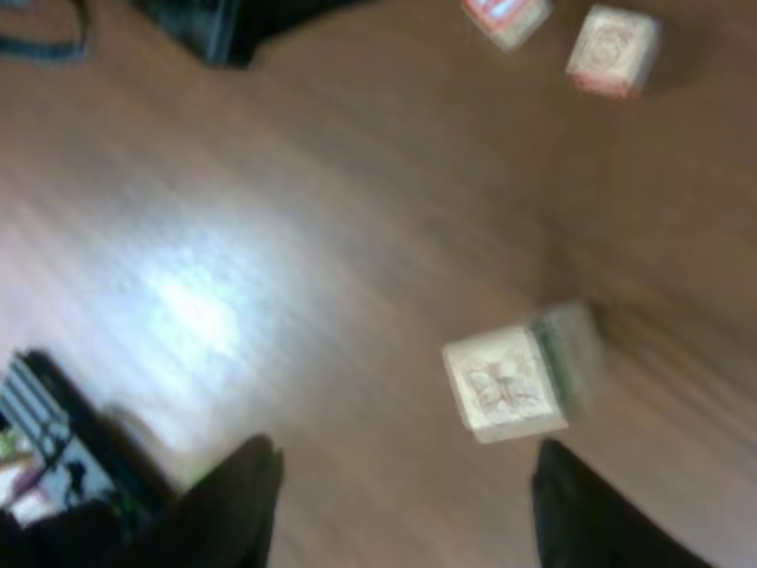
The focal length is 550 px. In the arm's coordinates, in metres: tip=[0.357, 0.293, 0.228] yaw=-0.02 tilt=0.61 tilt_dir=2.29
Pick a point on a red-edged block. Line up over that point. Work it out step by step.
Red-edged block: at (505, 4)
Where the gripper would land: (517, 378)
Offset right in the image: about -0.036 m
Offset up in the image: about 0.179 m
Image right, in the arm's axes = (cos(yaw), sin(yaw)) = (cos(-0.02), sin(-0.02)) = (1.000, -0.020)
Image up, in the arm's axes = (-sin(yaw), cos(yaw)) = (0.020, 1.000)
Move = offset right * image right + offset up * image up = -0.036 * (1.000, -0.020) + 0.179 * (0.020, 1.000) = (-0.032, 0.180) m
New position = tip + move = (0.357, 0.293) + (-0.032, 0.180) = (0.325, 0.473) m
Distance to move = sqrt((-0.032)^2 + 0.180^2) = 0.183 m
Lined up to begin with (within 0.02 m)? 0.183 >= 0.02, so no
